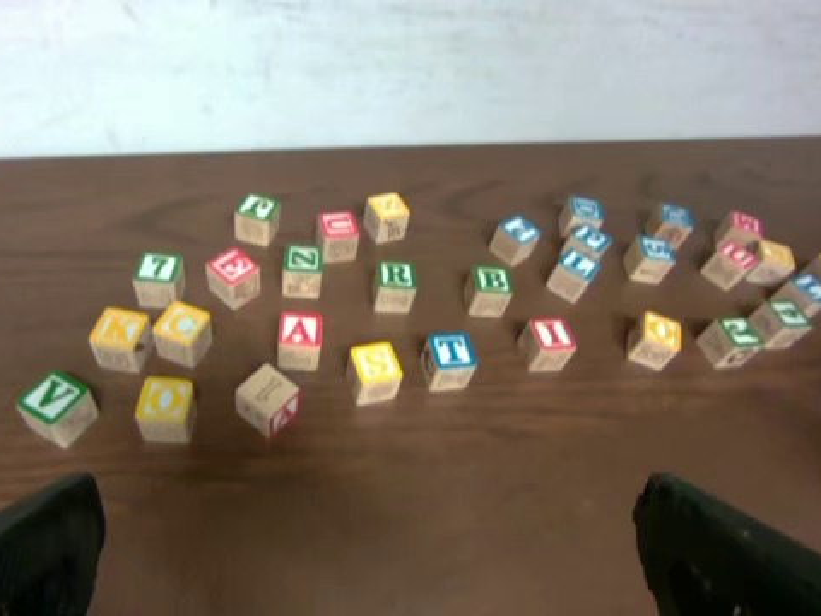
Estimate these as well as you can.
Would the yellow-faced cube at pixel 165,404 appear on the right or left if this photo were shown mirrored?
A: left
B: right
B
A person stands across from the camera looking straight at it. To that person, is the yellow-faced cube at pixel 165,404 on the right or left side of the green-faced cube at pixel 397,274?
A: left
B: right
B
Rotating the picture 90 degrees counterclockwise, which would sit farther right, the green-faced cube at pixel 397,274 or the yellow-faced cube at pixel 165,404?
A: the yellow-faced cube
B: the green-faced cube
A
